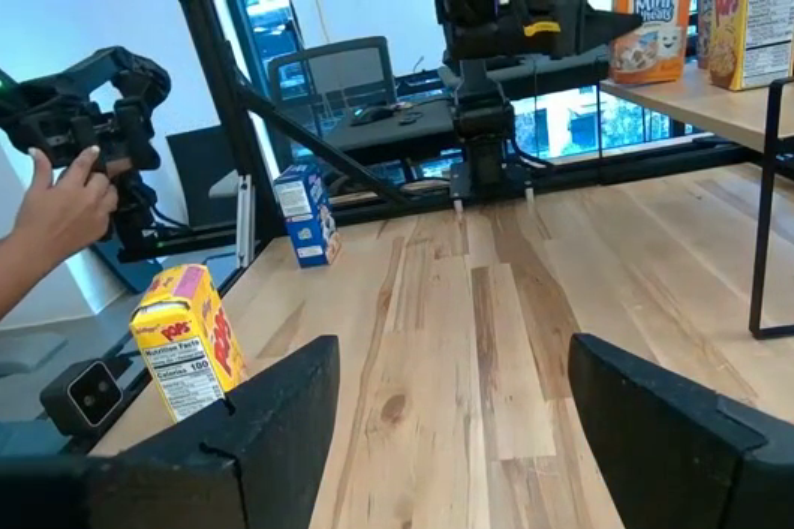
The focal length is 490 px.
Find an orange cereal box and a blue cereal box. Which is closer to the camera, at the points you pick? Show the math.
Orange cereal box: pixel (649, 50), depth ≈ 54.1 cm
Blue cereal box: pixel (303, 203), depth ≈ 60.8 cm
Compare the depths: 54.1 < 60.8
Closer to the camera: orange cereal box
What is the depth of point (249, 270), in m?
0.685
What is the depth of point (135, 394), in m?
0.447
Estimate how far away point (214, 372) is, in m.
0.326
